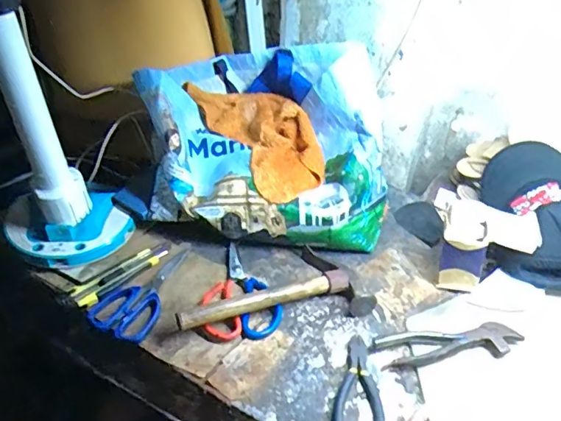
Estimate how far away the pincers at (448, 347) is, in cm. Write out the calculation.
Endpoints: (371, 350), (519, 333)
Physical size ~ 18.8 cm
Size in the image = sqrt((519 - 371)**2 + (350 - 333)**2) = 149 px
Focal length ~ 500 px
Distance = focal length * physical size / size in the image = 500 * 18.8 / 149 = 63.1 cm
